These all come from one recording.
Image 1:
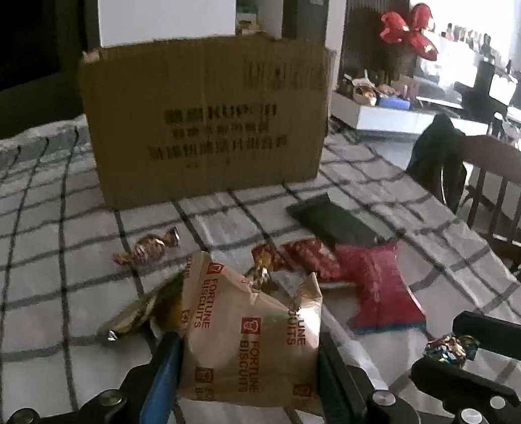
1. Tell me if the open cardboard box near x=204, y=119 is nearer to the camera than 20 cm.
No
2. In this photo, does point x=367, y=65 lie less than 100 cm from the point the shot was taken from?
No
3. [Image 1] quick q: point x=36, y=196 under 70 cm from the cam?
Yes
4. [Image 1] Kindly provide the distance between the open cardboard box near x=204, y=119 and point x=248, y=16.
403.1 cm
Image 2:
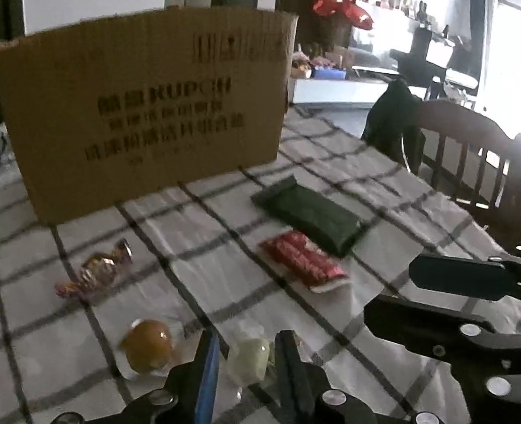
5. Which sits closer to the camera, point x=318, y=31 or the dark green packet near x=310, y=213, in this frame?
The dark green packet near x=310, y=213
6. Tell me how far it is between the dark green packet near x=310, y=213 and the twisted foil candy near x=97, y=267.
15.4 cm
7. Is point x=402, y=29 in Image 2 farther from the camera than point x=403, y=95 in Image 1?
Yes
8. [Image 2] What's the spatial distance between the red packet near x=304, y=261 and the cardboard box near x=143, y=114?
15.0 cm
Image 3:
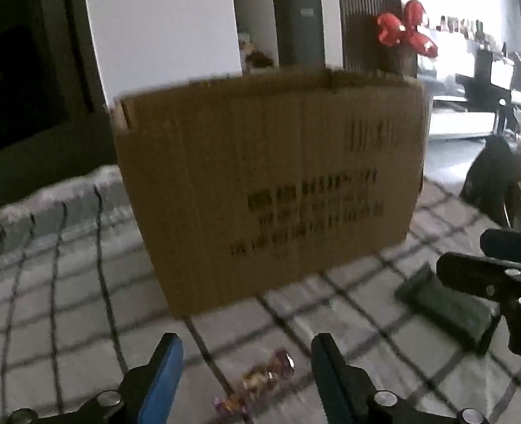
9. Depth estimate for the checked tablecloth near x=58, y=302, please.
24.3 cm
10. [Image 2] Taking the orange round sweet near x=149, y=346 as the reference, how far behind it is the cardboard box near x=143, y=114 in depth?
7.3 cm
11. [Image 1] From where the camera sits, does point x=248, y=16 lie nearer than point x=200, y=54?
No
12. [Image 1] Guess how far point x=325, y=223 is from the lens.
26.8 cm
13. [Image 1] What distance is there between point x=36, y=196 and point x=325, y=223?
33.1 cm
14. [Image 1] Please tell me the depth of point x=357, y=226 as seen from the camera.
26.6 cm
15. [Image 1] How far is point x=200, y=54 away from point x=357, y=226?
19.6 cm
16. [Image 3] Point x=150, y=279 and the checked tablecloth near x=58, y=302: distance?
9.9 cm
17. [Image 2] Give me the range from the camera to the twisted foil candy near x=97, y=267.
16.4 cm
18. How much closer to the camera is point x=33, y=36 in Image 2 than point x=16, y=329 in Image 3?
8.6 cm
